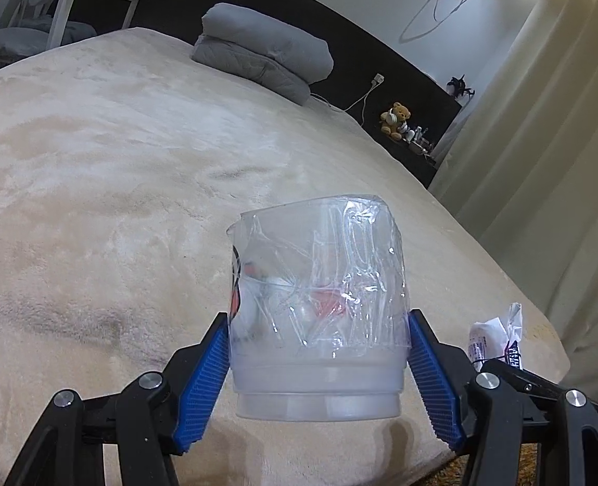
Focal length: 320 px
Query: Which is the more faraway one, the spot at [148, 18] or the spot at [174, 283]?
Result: The spot at [148, 18]
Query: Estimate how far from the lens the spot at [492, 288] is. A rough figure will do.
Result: Approximately 668 mm
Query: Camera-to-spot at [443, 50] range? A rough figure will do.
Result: Approximately 1930 mm
